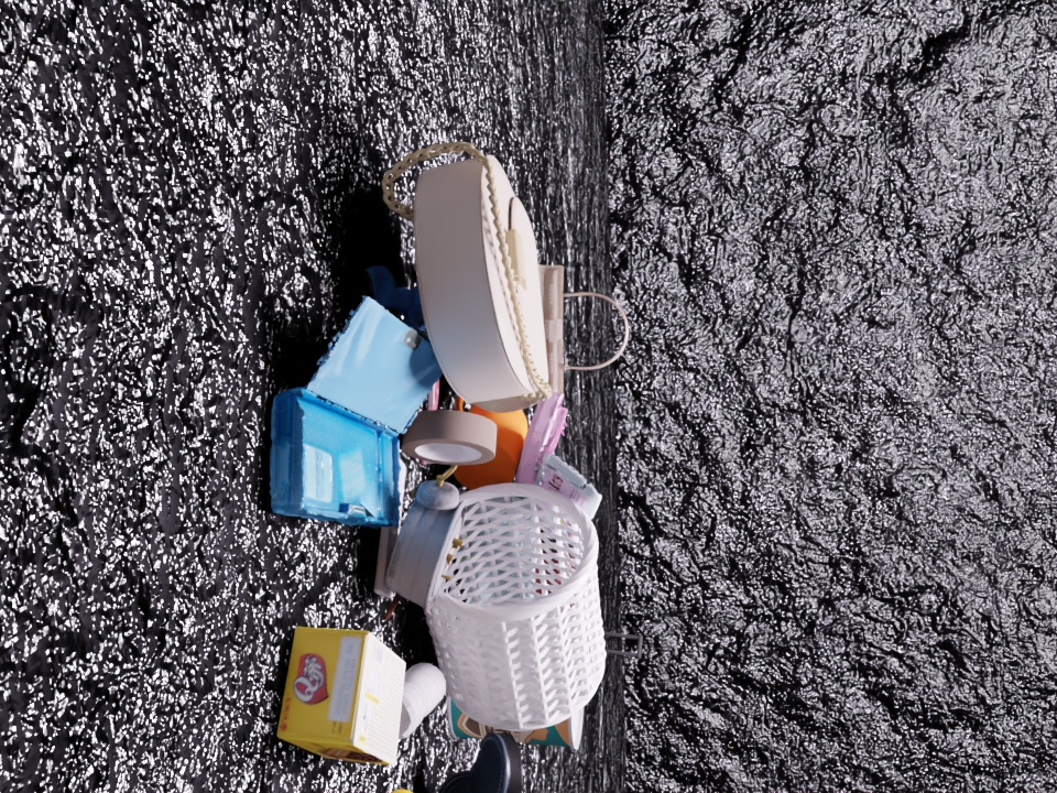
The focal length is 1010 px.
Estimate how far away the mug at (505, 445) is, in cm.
121.3
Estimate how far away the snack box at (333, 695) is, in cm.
77.5
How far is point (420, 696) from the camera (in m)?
0.950
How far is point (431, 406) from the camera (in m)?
1.082
